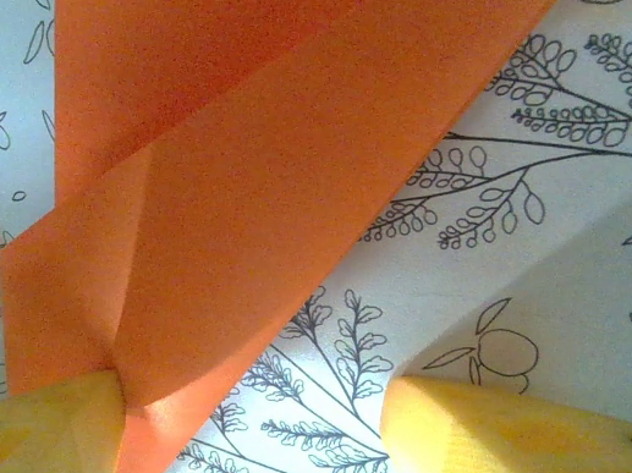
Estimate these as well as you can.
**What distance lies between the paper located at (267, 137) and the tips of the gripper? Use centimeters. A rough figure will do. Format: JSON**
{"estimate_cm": 5}

